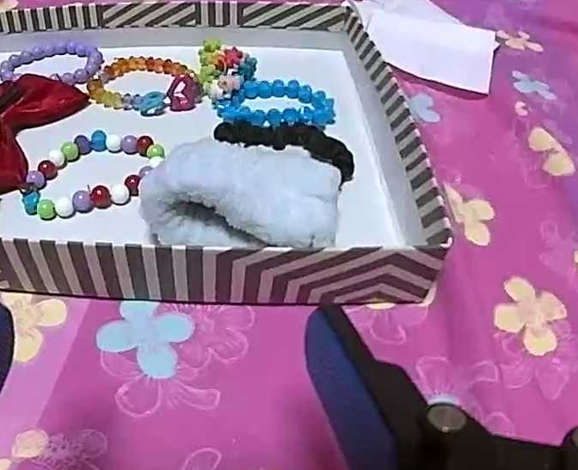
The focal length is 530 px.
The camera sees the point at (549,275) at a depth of 244 mm.
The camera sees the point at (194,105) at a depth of 311 mm.
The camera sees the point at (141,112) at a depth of 300 mm.
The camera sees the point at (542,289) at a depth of 238 mm.
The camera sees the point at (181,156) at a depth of 214 mm.
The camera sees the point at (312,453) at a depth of 178 mm.
